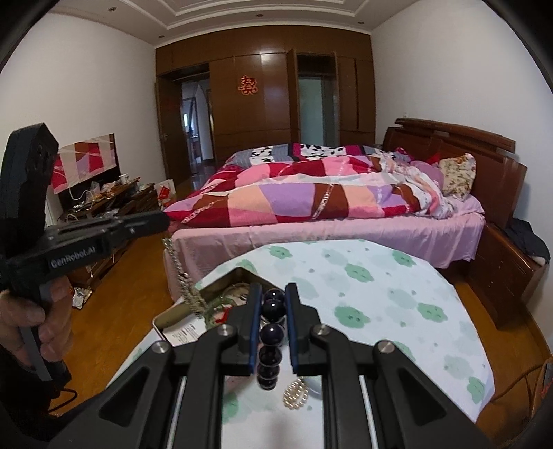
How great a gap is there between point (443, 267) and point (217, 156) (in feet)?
10.70

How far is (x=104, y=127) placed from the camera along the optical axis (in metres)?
1.54

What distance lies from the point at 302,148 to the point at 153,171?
2215mm

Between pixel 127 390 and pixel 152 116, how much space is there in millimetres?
3573

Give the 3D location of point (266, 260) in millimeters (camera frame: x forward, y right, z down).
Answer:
(480, -9, 57)

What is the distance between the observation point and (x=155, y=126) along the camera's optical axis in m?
2.63

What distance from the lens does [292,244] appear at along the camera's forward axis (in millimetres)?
533

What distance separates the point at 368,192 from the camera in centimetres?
100.9

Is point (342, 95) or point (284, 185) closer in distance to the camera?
point (284, 185)

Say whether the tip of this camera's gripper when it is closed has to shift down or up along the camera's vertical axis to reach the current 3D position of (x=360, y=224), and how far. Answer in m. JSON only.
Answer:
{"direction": "up", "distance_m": 0.090}

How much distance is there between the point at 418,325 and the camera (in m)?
0.28

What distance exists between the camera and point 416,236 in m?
0.89

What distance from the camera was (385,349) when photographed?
6.2cm

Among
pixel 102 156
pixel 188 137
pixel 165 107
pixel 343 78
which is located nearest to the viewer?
pixel 102 156

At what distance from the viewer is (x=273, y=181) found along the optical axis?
3.536 feet

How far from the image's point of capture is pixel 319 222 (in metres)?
0.95

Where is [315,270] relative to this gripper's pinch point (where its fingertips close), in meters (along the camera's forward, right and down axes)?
(0.317, 0.096, 0.039)

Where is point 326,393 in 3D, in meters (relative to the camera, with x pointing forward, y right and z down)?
(0.052, 0.018, 0.050)

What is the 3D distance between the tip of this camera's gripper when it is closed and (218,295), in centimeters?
28.5

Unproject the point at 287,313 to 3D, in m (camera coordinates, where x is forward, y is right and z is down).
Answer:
(0.099, 0.008, 0.038)

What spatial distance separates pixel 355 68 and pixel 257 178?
9.803 feet

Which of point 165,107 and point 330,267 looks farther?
point 165,107

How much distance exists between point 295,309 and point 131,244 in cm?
216.2

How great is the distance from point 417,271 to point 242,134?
10.421ft

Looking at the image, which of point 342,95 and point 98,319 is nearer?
point 98,319

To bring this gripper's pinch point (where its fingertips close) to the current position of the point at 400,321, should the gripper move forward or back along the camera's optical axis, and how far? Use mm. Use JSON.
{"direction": "forward", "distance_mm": 171}

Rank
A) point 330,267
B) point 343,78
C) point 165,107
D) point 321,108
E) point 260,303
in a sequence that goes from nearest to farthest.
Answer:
point 260,303, point 330,267, point 343,78, point 165,107, point 321,108
